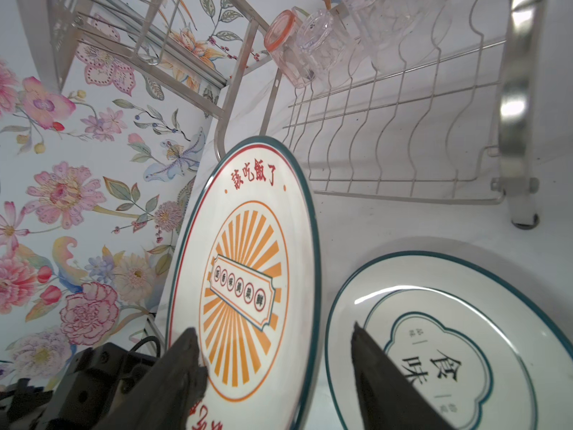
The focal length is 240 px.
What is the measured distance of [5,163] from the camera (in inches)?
19.32

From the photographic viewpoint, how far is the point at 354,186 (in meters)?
0.34

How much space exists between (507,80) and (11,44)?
84.1cm

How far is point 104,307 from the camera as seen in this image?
2.147 ft

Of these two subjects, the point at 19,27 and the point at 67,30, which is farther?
the point at 19,27

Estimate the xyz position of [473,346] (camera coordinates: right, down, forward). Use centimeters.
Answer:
(15.8, 10.4, 22.0)

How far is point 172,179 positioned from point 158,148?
96 millimetres

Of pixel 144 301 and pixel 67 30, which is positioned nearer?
pixel 67 30

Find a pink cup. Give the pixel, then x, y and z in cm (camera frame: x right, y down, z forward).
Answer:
(291,56), at (0.7, -21.5, 33.9)

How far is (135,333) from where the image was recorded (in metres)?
0.72

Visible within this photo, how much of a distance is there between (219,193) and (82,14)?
22.5 cm

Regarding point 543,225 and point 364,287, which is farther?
point 364,287

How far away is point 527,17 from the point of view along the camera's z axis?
0.386 ft

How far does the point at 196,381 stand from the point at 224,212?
0.12 metres

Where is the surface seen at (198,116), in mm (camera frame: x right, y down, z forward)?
(-296, -311, 777)

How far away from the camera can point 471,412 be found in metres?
0.21

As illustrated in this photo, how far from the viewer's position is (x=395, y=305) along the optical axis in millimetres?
267

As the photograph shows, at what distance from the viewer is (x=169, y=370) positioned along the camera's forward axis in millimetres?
71
